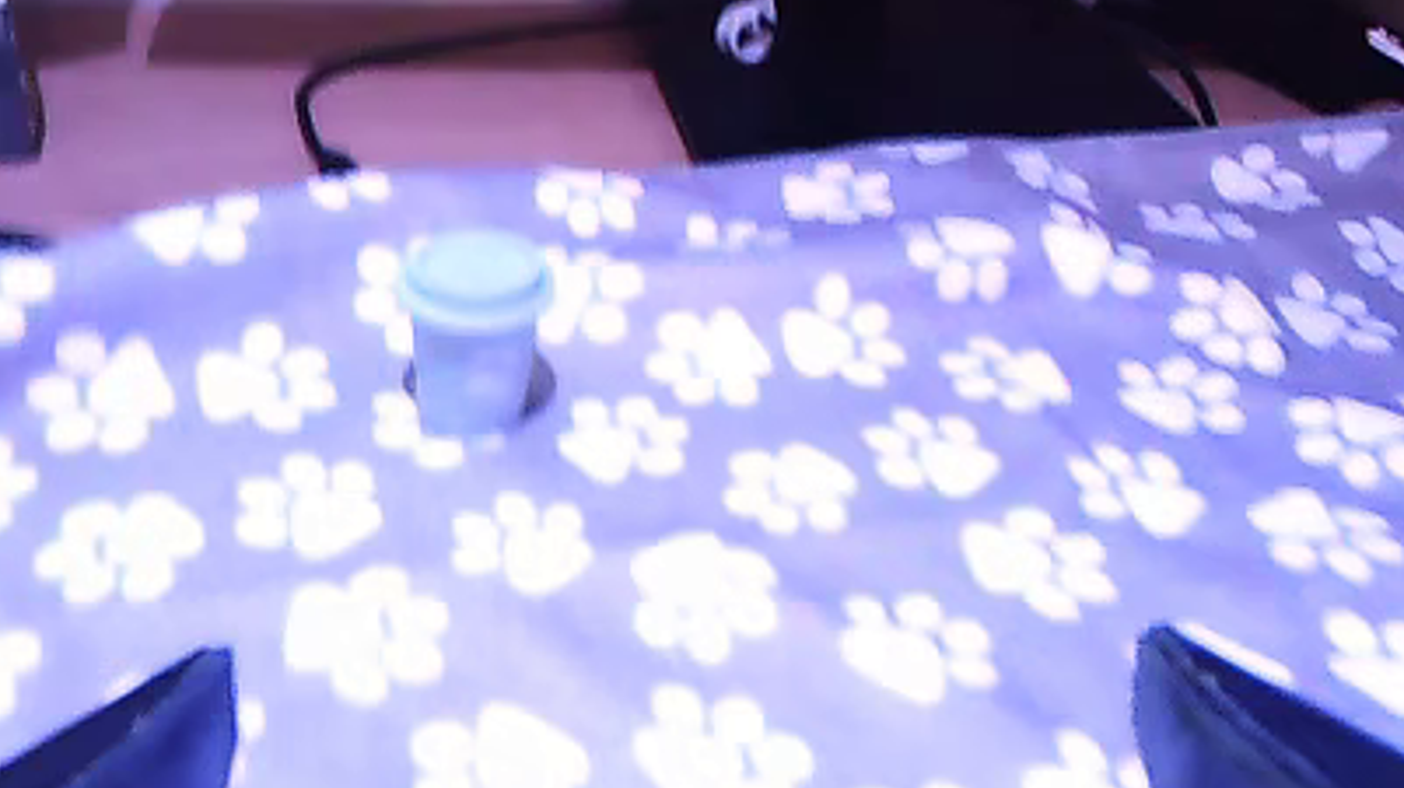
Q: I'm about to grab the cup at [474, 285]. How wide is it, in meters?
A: 0.026 m
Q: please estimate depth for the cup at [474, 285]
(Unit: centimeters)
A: 35.0 cm
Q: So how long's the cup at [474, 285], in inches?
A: 1.9 in
